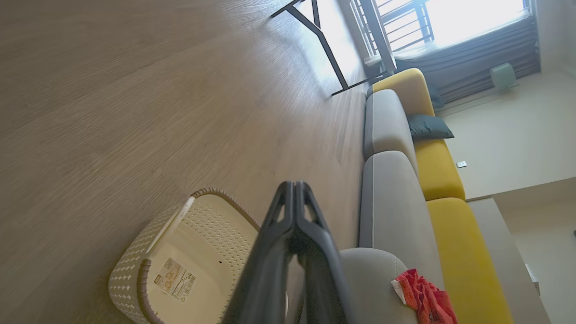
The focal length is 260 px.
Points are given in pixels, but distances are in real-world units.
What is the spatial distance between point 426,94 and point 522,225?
153.5cm

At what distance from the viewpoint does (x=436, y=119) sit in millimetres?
2667

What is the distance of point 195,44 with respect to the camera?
0.762m

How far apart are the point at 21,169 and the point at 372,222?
1357mm

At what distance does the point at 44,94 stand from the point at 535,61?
4.423 metres

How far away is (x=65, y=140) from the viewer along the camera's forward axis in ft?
1.426

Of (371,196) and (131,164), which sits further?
(371,196)

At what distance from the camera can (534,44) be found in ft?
9.157

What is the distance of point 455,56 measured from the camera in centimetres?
312.5

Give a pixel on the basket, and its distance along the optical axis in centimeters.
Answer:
[179, 258], 53.1 centimeters

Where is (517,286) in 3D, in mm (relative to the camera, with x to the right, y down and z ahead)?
(1509, 826, 1561)

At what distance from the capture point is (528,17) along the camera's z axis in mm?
2670

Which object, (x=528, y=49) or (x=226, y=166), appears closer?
(x=226, y=166)

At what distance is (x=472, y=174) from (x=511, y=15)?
2.191 metres

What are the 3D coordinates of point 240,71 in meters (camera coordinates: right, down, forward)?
(-0.172, -0.330, 0.923)

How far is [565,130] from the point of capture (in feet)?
7.198

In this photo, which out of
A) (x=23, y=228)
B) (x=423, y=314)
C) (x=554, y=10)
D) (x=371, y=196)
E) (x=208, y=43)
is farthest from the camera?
(x=554, y=10)

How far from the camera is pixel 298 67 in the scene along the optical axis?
1.390 metres
